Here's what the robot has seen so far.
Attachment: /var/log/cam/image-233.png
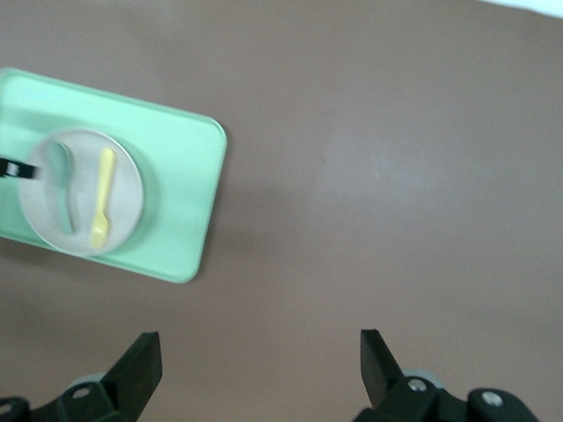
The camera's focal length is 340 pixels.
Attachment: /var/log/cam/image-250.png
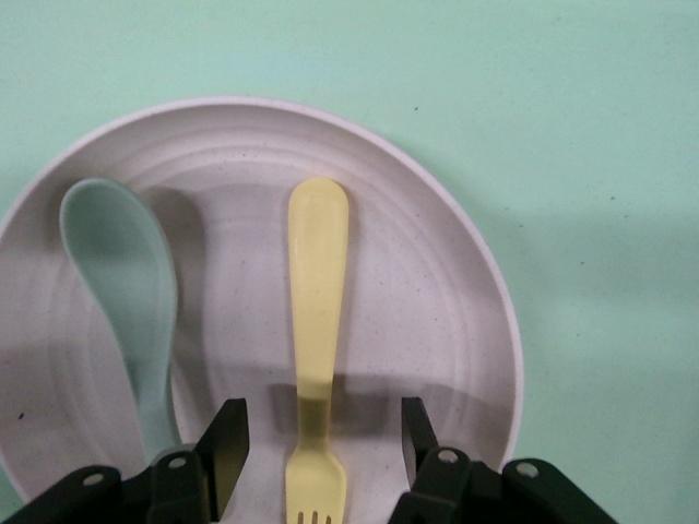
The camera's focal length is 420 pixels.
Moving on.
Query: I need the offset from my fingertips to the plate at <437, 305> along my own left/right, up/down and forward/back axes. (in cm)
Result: Right 4.4 centimetres, up 4.4 centimetres, forward 0.3 centimetres
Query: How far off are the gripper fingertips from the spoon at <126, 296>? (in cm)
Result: About 8.7 centimetres
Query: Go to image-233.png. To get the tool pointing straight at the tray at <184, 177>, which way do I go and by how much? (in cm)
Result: Left 14.1 centimetres, up 7.2 centimetres
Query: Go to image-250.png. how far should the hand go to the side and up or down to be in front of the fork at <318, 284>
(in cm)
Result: Left 0.1 centimetres, up 5.3 centimetres
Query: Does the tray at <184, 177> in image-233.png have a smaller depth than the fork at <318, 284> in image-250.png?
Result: No
